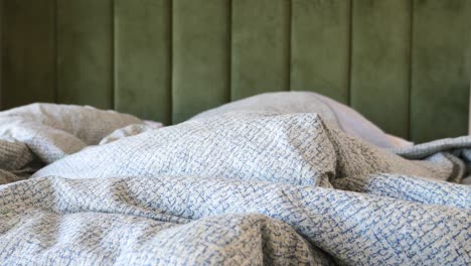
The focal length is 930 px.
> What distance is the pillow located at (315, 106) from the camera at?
It's about 2.47 metres away.
